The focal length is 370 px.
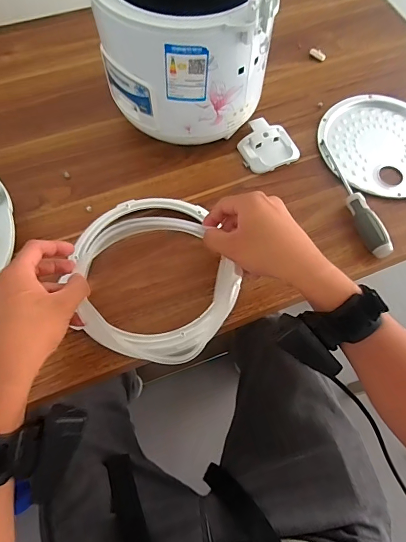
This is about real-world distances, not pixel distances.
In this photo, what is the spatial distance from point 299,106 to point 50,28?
0.442 meters

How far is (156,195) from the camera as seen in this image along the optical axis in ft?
1.610

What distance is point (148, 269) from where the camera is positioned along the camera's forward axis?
442 mm

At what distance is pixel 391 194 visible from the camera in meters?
0.483

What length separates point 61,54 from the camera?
23.99 inches

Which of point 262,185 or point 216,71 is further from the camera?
point 262,185

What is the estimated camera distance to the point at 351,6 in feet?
2.207

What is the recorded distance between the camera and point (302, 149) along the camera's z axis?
52.2cm

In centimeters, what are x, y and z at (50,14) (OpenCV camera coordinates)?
(-26.6, -44.8, 66.6)

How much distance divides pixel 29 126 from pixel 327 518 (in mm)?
675

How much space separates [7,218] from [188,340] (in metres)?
0.256

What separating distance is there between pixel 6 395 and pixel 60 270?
0.467ft

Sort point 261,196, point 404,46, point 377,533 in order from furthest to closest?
point 404,46 > point 377,533 > point 261,196

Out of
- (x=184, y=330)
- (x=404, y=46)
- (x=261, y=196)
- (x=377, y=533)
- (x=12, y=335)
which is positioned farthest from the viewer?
(x=404, y=46)

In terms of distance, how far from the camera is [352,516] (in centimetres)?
44.6

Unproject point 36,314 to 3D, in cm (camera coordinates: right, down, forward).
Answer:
(-13.6, 3.6, 30.5)

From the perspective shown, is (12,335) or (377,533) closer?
(12,335)

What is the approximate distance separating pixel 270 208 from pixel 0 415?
273 millimetres

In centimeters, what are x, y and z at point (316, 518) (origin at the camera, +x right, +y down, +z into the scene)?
(14.3, 31.0, 45.1)

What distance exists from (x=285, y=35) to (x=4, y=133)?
48.0 cm

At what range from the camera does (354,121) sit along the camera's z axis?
54.9 centimetres

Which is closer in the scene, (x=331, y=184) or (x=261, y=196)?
(x=261, y=196)

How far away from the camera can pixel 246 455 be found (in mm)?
542
